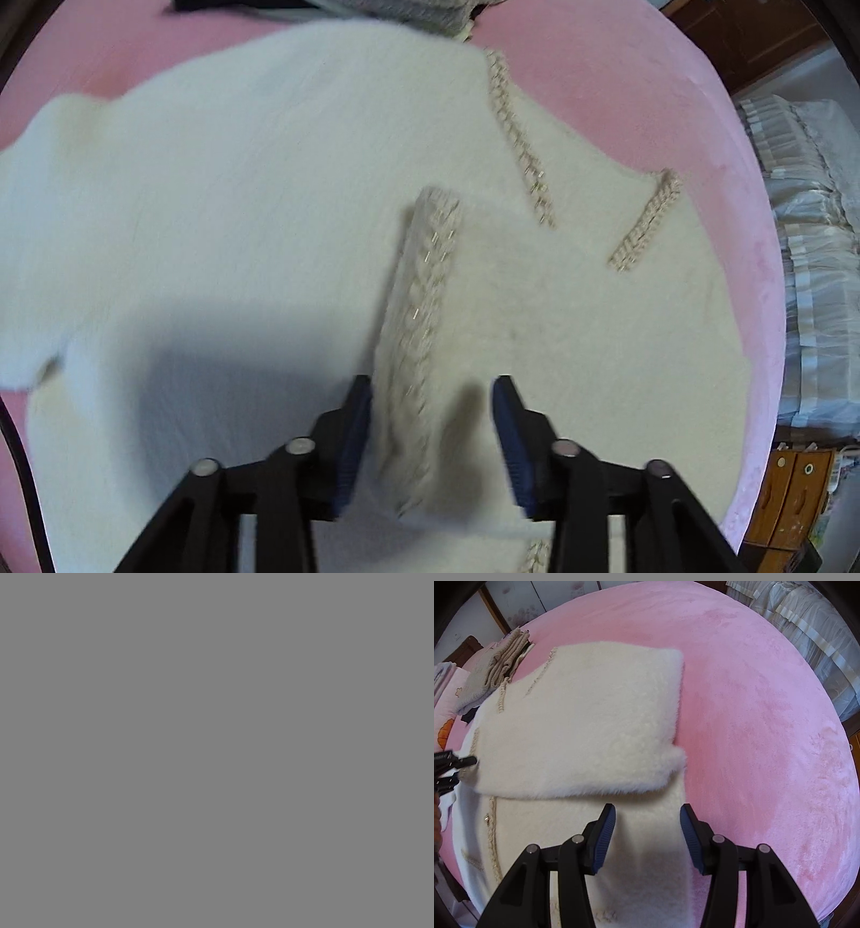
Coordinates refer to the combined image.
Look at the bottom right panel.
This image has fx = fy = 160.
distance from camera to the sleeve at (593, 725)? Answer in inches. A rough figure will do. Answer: Approximately 6 inches.
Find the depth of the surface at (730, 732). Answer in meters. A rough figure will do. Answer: Approximately 0.15 meters.
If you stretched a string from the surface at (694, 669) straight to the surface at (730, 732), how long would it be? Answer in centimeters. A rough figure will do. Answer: Approximately 10 centimeters.
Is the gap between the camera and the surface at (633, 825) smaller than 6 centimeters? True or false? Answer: False.
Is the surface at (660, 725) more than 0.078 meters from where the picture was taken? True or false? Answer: True.
